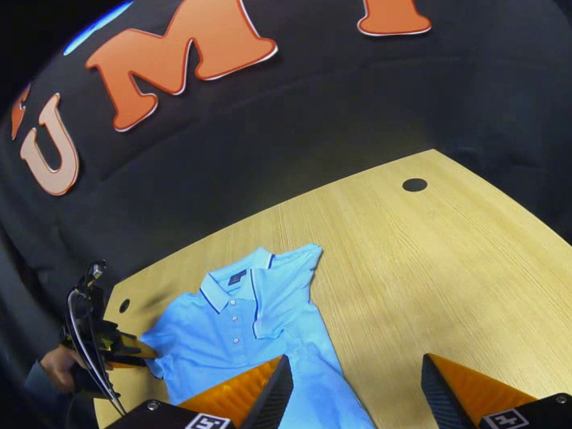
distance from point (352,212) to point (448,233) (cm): 19.7
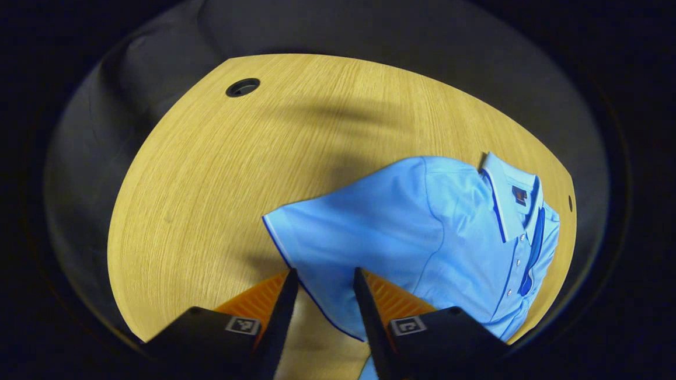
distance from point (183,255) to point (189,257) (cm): 0.9
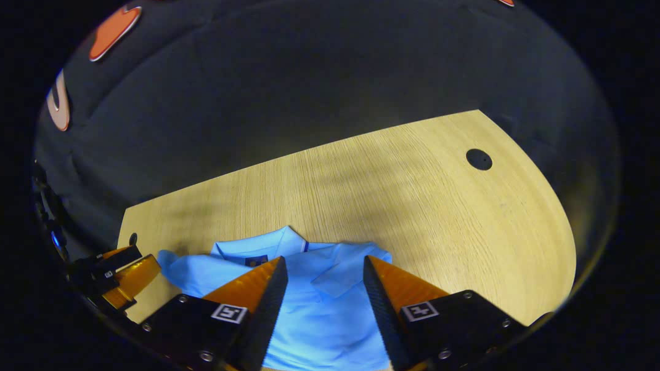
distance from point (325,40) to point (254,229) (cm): 31.2
